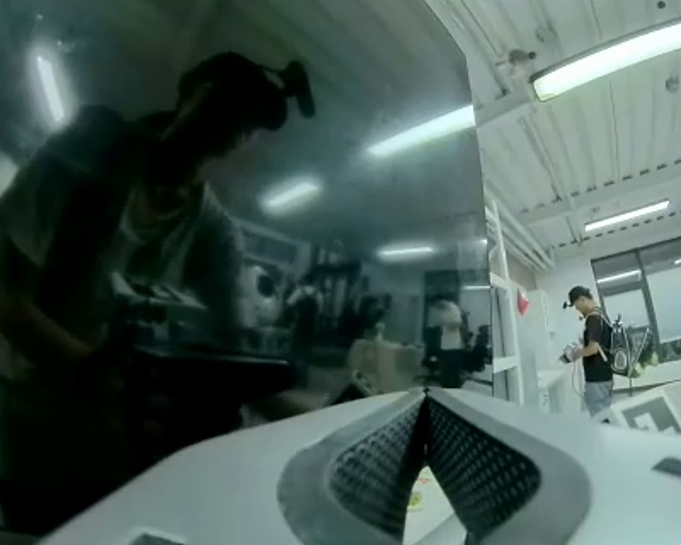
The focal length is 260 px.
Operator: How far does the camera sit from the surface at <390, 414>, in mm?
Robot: approximately 87 mm
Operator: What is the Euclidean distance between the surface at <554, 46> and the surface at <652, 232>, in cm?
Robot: approximately 397.8 cm
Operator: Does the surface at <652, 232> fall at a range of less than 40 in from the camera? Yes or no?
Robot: no
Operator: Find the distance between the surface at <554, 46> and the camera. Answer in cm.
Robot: approximately 90.4 cm
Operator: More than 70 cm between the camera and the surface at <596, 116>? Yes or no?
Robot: yes
